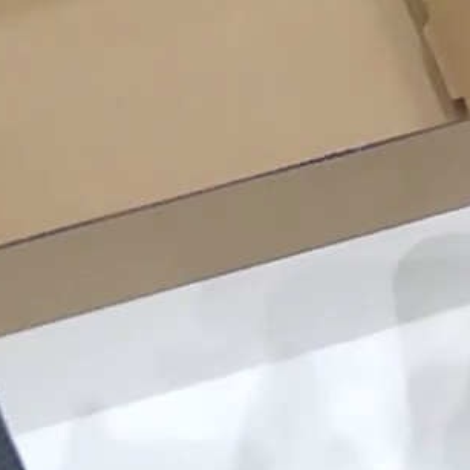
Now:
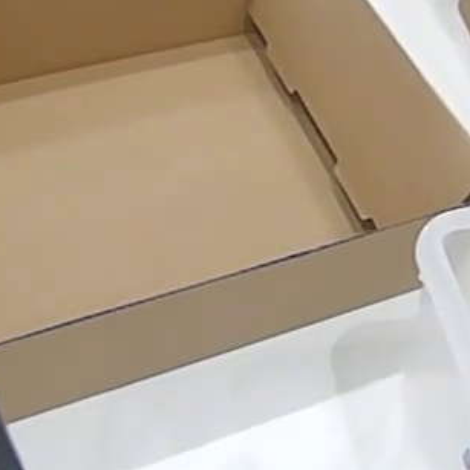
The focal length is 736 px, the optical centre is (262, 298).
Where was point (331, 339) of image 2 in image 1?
[402, 250]
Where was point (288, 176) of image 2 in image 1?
[371, 39]
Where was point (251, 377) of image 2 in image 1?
[295, 294]
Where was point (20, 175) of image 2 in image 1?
[54, 37]
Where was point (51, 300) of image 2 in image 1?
[74, 190]
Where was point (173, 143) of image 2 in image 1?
out of view
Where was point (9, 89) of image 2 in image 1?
out of view
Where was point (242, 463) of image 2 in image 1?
[272, 398]
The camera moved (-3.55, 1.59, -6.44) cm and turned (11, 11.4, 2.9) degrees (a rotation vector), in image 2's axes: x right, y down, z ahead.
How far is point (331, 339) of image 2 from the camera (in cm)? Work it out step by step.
Match in image 1: (402, 250)
Lens distortion: small
Without the rotation = (402, 250) rotated by (-11, -11.4, -2.9) degrees = (255, 389)
Shift in x = 255 − 331 = -76 px
Pixels from centre = 255 − 262 = -7 px
Depth = (focal length × move right − pixels from centre × move ahead) ÷ shift = (736 × (-3.55) − (-7) × (-6.44)) ÷ (-76) = (-2612.8 − 45.08) ÷ (-76) = -2657.88 ÷ (-76) = 35.0 cm
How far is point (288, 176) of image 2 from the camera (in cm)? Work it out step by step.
Match in image 1: (371, 39)
Lens distortion: small
Without the rotation = (371, 39) rotated by (-11, -11.4, -2.9) degrees = (213, 190)
Shift in x = 213 − 288 = -75 px
Pixels from centre = 213 − 262 = -49 px
Depth = (focal length × move right − pixels from centre × move ahead) ÷ shift = (736 × (-3.55) − (-49) × (-6.44)) ÷ (-75) = (-2612.8 − 315.56) ÷ (-75) = -2928.36 ÷ (-75) = 39.0 cm
